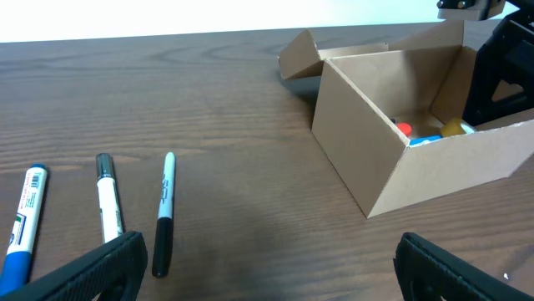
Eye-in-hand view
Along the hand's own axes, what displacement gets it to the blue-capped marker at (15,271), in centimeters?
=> Left by 19.0 centimeters, then down by 9.8 centimeters, then forward by 7.0 centimeters
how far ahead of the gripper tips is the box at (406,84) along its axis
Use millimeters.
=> Approx. 279 millimeters
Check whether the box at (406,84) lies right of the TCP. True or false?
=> True
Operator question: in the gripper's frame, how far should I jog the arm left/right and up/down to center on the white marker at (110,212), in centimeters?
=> Left by 14.0 centimeters, then down by 8.2 centimeters
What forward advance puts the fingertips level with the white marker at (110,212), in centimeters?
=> Approx. 11.9 centimeters
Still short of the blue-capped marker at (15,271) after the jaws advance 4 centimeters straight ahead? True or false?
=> True
